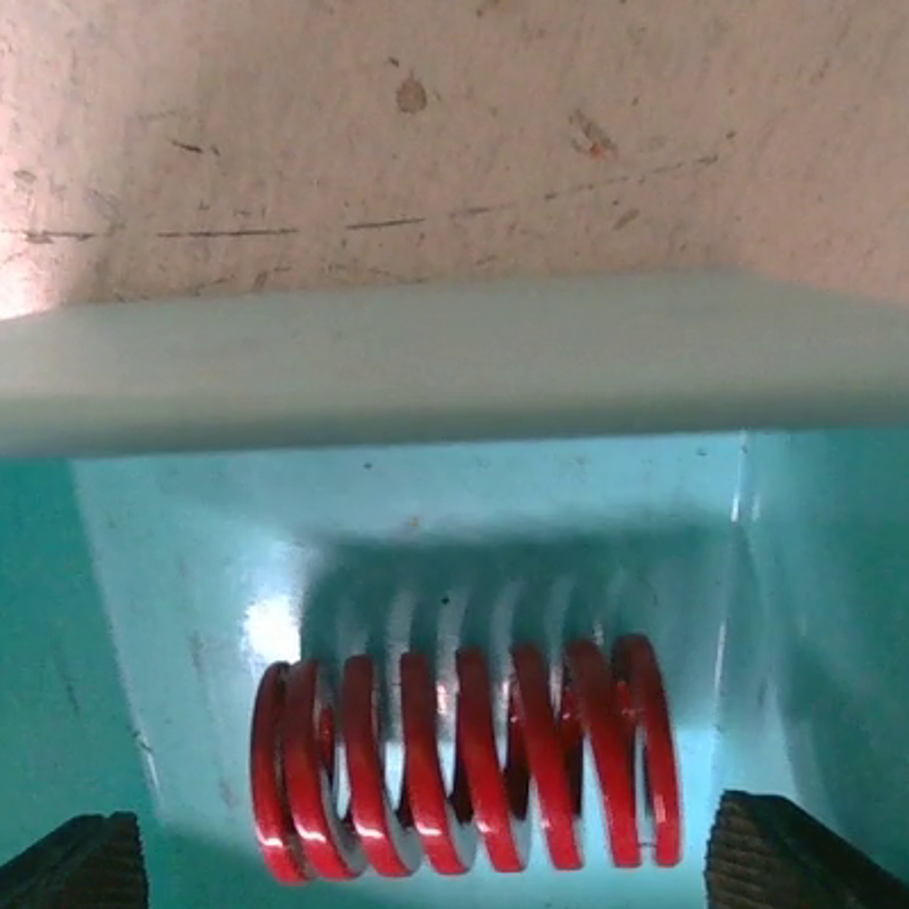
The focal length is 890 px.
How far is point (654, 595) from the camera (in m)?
0.123
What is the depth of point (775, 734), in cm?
11.2
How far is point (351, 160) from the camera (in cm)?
10.3
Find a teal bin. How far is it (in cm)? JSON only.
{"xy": [857, 516], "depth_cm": 8.9}
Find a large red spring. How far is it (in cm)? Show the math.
Position in the image: (322, 830)
Opposite edges: (250, 774), (673, 749)
Size in the image = √((673 − 250)² + (774 − 749)²) = 424 px
Actual size ≈ 5.6 cm
Depth = focal length × actual size / size in the image = 890 × 5.6 / 424 = 11.8 cm
